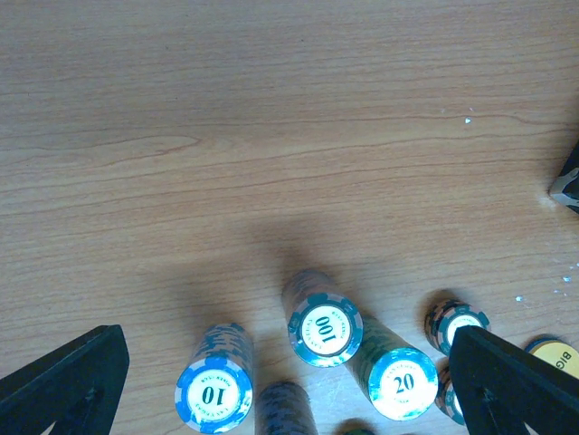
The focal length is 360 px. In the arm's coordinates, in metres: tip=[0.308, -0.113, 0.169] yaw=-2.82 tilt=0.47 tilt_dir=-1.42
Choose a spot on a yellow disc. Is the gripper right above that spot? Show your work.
Yellow disc: pixel (557, 353)
Going straight down, the gripper lands at: (269, 274)
Offset right in the image: about 0.216 m
Offset up in the image: about -0.061 m
Image right, in the arm's axes = (cos(yaw), sin(yaw)) = (cos(-2.82), sin(-2.82)) = (-0.949, -0.316)
Image up, in the arm's axes = (-sin(yaw), cos(yaw)) = (0.316, -0.949)
Move = offset right * image right + offset up * image up = 0.216 * (-0.949, -0.316) + (-0.061) * (0.316, -0.949) = (-0.224, -0.010) m
Target = tip + move = (0.308, -0.113) + (-0.224, -0.010) = (0.084, -0.123) m
Distance to move = sqrt((-0.224)^2 + (-0.010)^2) = 0.224 m
Lined up (within 0.02 m)? 0.224 >= 0.02, so no
